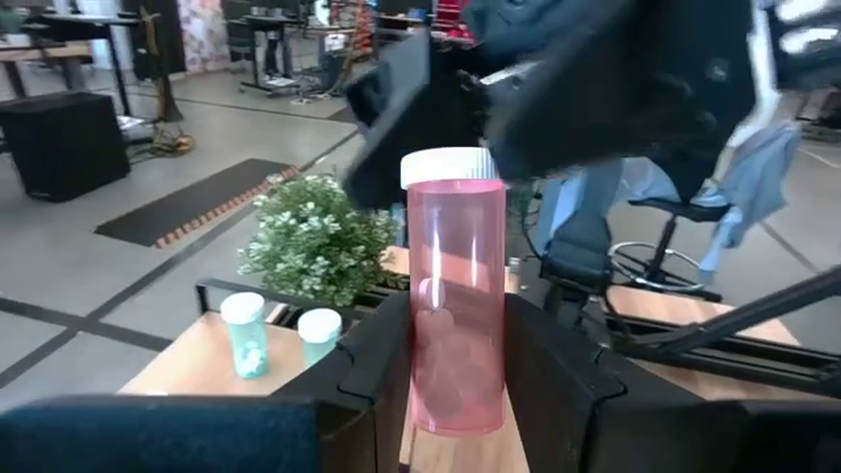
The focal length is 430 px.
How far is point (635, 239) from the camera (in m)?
2.580
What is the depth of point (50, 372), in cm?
148.9
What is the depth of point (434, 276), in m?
0.096
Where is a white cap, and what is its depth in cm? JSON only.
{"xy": [319, 322], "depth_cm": 28.9}
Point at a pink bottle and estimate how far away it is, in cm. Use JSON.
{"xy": [448, 175], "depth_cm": 9.5}
